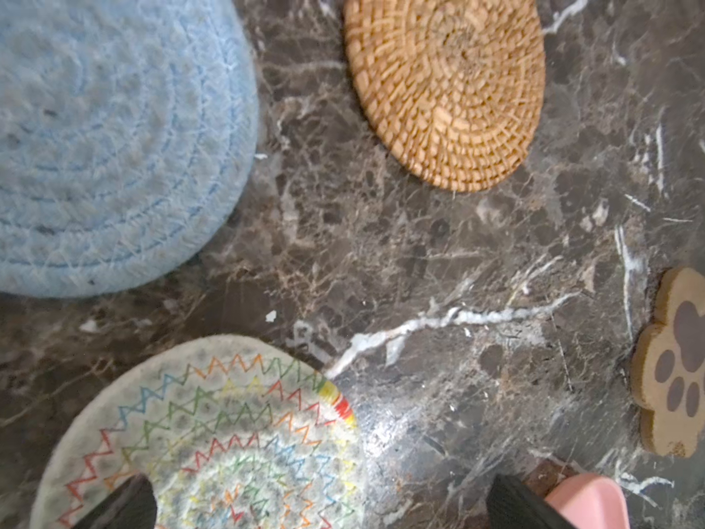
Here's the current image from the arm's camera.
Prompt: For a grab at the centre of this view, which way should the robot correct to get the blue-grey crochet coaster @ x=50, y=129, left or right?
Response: Left.

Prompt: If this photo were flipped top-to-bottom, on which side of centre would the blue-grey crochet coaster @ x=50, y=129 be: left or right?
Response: Left.

